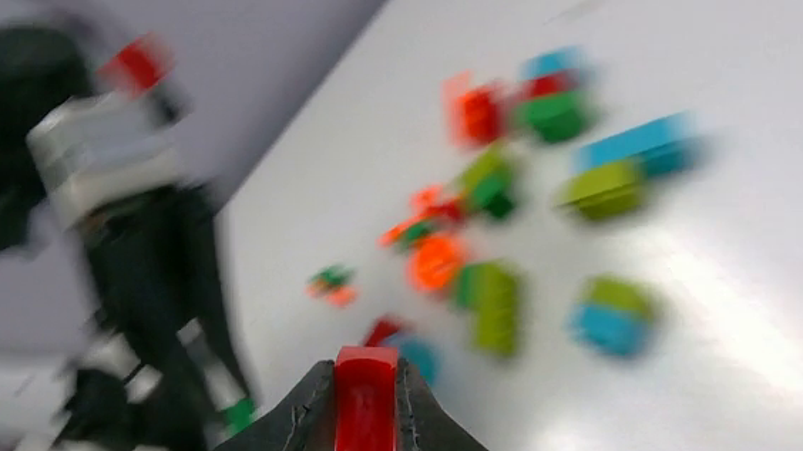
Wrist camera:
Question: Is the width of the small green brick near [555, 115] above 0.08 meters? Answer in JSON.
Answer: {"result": false}

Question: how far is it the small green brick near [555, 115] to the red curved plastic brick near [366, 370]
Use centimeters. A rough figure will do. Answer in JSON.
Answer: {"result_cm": 33}

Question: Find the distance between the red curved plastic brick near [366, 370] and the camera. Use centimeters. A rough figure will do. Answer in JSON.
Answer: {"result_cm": 13}

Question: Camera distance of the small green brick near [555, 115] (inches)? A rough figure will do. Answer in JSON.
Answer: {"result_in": 16}

